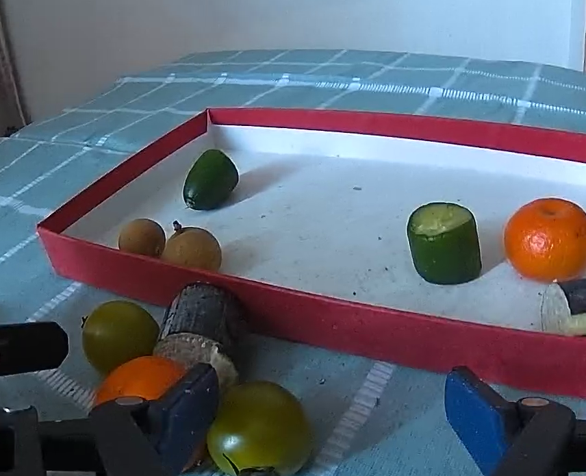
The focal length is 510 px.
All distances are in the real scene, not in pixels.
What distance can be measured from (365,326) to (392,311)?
0.047ft

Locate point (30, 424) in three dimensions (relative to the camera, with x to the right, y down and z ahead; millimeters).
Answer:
(-48, 33, 79)

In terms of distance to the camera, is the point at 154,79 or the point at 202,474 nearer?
the point at 202,474

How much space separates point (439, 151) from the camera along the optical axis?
1.067 ft

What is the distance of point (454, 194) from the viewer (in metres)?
0.29

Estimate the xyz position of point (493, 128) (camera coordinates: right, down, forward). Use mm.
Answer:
(128, -71, 306)

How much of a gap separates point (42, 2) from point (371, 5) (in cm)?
72.2

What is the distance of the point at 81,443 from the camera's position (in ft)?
0.27

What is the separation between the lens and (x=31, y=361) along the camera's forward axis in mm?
174

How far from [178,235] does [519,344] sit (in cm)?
16.5

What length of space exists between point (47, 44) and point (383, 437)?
1.15 metres

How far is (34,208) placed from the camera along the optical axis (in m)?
0.37

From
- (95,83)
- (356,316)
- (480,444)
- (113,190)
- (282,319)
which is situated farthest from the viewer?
(95,83)

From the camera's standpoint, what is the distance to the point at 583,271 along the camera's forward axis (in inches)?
8.34

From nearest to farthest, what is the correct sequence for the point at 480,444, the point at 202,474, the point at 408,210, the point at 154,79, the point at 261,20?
1. the point at 480,444
2. the point at 202,474
3. the point at 408,210
4. the point at 154,79
5. the point at 261,20

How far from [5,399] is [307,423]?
0.14 m

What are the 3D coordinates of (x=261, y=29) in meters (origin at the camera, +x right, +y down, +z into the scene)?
(-0.062, -0.385, 0.889)

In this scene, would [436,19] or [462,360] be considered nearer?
[462,360]

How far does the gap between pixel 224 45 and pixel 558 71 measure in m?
0.62

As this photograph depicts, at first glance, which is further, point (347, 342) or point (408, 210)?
point (408, 210)

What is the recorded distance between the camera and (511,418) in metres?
0.09

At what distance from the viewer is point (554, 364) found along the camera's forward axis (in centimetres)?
15.7

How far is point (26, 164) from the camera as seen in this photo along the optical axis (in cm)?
45.7
